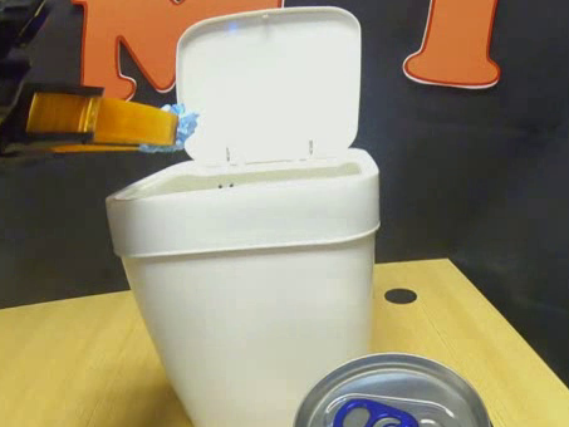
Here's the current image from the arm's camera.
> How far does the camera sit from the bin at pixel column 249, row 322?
24.7 cm
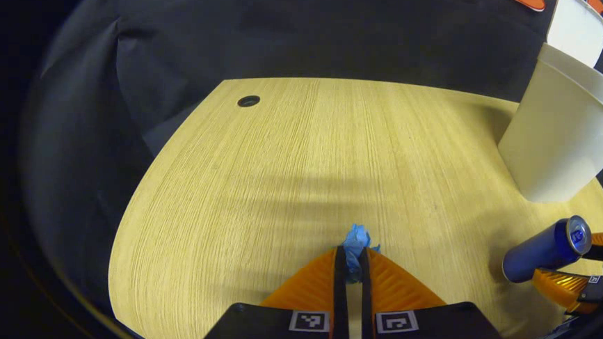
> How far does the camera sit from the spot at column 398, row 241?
22.8 cm
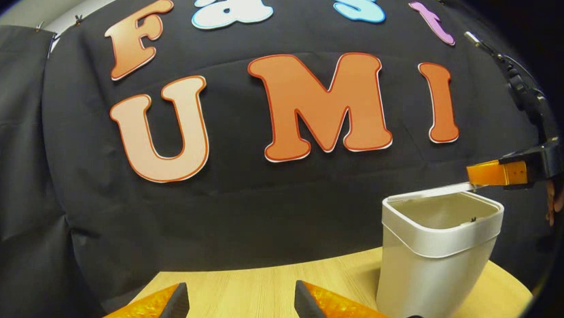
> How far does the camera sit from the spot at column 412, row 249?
25.5 cm
